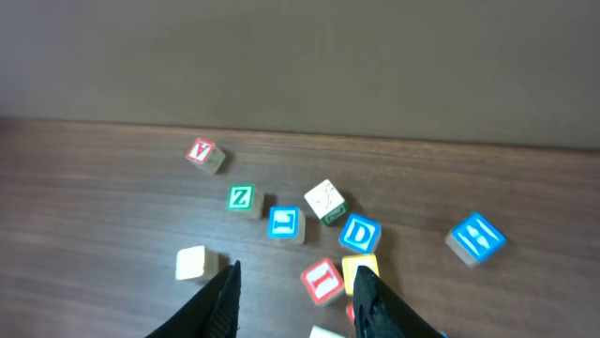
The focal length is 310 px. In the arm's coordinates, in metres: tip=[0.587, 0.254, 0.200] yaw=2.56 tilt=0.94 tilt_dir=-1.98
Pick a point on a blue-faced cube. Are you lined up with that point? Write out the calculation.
Blue-faced cube: at (473, 239)
Spot straight below the gripper: (349, 314)
Gap right in the picture ≈ 0.109 m
Gap up in the picture ≈ 0.053 m
Picture right, in the arm's axes = (cos(yaw), sin(yaw)) = (cos(2.56), sin(2.56)) = (-0.836, 0.549)
Picture up, in the arm's axes = (-sin(yaw), cos(yaw)) = (-0.549, -0.836)
Move = gap right × picture right + gap up × picture up = 0.109 × (-0.836, 0.549) + 0.053 × (-0.549, -0.836) = (-0.120, 0.016) m
Goal = tip + move = (0.587, 0.254) + (-0.120, 0.016) = (0.467, 0.270) m
Distance to move = √((-0.120)² + 0.016²) = 0.121 m
Lined up (within 0.02 m)? 0.121 ≥ 0.02, so no
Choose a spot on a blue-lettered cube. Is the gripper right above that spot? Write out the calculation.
Blue-lettered cube: at (361, 233)
Spot straight below the gripper: (349, 314)
Gap right in the picture ≈ 0.018 m
Gap up in the picture ≈ 0.065 m
Picture right, in the arm's axes = (cos(yaw), sin(yaw)) = (cos(2.56), sin(2.56)) = (-0.836, 0.549)
Picture up, in the arm's axes = (-sin(yaw), cos(yaw)) = (-0.549, -0.836)
Move = gap right × picture right + gap up × picture up = 0.018 × (-0.836, 0.549) + 0.065 × (-0.549, -0.836) = (-0.051, -0.044) m
Goal = tip + move = (0.587, 0.254) + (-0.051, -0.044) = (0.536, 0.210) m
Distance to move = √((-0.051)² + (-0.044)²) = 0.067 m
Lined up (within 0.02 m)? 0.067 ≥ 0.02, so no
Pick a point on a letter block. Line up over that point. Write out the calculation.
Letter block: at (204, 155)
Spot straight below the gripper: (349, 314)
Gap right in the picture ≈ -0.156 m
Gap up in the picture ≈ 0.169 m
Picture right, in the arm's axes = (cos(yaw), sin(yaw)) = (cos(2.56), sin(2.56)) = (-0.836, 0.549)
Picture up, in the arm's axes = (-sin(yaw), cos(yaw)) = (-0.549, -0.836)
Move = gap right × picture right + gap up × picture up = -0.156 × (-0.836, 0.549) + 0.169 × (-0.549, -0.836) = (0.038, -0.227) m
Goal = tip + move = (0.587, 0.254) + (0.038, -0.227) = (0.625, 0.027) m
Distance to move = √(0.038² + (-0.227)²) = 0.230 m
Lined up before the move (within 0.02 m)? 0.230 ≥ 0.02, so no
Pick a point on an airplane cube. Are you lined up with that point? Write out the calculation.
Airplane cube: at (323, 197)
Spot straight below the gripper: (349, 314)
Gap right in the picture ≈ -0.015 m
Gap up in the picture ≈ 0.103 m
Picture right, in the arm's axes = (cos(yaw), sin(yaw)) = (cos(2.56), sin(2.56)) = (-0.836, 0.549)
Picture up, in the arm's axes = (-sin(yaw), cos(yaw)) = (-0.549, -0.836)
Move = gap right × picture right + gap up × picture up = -0.015 × (-0.836, 0.549) + 0.103 × (-0.549, -0.836) = (-0.044, -0.094) m
Goal = tip + move = (0.587, 0.254) + (-0.044, -0.094) = (0.543, 0.160) m
Distance to move = √((-0.044)² + (-0.094)²) = 0.104 m
Lined up (within 0.02 m)? 0.104 ≥ 0.02, so no
